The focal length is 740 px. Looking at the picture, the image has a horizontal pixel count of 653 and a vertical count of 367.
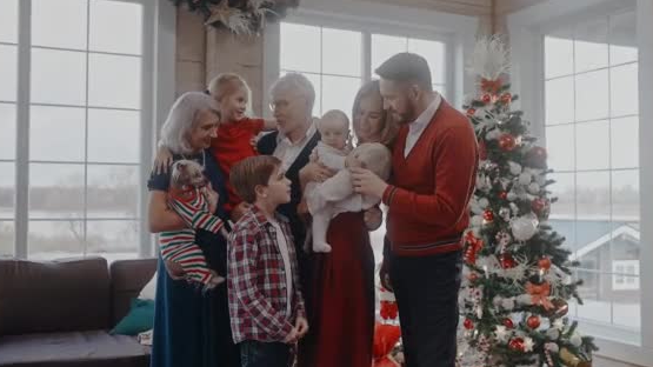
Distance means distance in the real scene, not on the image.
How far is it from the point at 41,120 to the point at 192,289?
8.80ft

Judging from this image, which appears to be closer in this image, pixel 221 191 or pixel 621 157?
pixel 221 191

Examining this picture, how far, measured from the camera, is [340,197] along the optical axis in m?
2.32

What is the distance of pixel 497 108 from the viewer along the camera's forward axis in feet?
14.6

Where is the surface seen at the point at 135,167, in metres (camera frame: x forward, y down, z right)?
(4.85, -0.10, -1.25)

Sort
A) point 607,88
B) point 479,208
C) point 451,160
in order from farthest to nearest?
1. point 607,88
2. point 479,208
3. point 451,160

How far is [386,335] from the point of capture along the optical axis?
413cm

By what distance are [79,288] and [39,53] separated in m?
1.53

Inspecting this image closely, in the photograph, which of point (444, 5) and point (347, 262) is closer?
point (347, 262)

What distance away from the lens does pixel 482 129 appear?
446 centimetres

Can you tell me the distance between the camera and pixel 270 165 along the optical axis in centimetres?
230

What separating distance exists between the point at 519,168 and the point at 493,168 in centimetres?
15

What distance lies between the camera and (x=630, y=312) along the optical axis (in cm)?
495

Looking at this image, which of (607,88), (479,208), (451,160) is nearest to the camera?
(451,160)

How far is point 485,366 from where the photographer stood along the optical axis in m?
4.46

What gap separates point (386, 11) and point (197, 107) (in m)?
3.50

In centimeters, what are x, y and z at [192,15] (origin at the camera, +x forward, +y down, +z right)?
(487, -110, -88)

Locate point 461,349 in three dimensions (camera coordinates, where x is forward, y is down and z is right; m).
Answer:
(4.65, 1.04, 0.85)

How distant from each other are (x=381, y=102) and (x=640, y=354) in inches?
128

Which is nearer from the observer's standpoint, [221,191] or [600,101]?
[221,191]

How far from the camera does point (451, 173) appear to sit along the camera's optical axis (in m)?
2.20

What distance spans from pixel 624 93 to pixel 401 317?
3.38 m

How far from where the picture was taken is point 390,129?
244 centimetres
